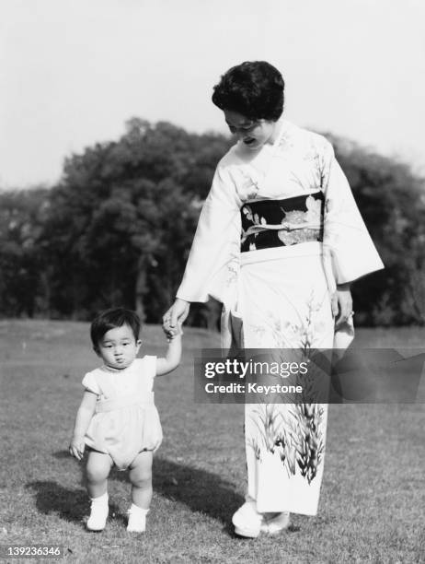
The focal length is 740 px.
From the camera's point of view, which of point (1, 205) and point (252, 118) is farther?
point (1, 205)

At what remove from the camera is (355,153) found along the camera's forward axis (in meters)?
27.5

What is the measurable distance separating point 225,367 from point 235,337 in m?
0.15

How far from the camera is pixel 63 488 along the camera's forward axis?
4250mm

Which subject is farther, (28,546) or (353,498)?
(353,498)

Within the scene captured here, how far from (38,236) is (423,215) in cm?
1493

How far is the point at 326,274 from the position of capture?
136 inches

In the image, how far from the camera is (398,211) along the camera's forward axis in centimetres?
2806

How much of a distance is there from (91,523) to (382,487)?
1.98 metres

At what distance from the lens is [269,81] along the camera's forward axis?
3.28 m

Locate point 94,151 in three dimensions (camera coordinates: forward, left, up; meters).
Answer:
(28.48, 4.54, 4.99)

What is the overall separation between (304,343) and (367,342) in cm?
1802

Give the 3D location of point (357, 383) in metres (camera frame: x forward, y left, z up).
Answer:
(3.65, -0.71, -0.50)

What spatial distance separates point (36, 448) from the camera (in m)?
5.48

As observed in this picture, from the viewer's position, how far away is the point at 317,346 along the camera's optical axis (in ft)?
11.3

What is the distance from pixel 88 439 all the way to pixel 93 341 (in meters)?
0.43

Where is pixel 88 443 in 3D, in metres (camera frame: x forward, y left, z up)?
(3.31, 0.55, -0.72)

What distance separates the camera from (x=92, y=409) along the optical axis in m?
3.37

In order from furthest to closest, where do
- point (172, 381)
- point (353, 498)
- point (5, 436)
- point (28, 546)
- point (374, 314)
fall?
point (374, 314), point (172, 381), point (5, 436), point (353, 498), point (28, 546)

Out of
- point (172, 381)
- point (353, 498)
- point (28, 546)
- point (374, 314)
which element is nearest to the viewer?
point (28, 546)

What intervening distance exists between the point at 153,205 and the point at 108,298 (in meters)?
4.60

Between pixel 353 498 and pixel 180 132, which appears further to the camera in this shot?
pixel 180 132

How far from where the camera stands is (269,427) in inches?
135
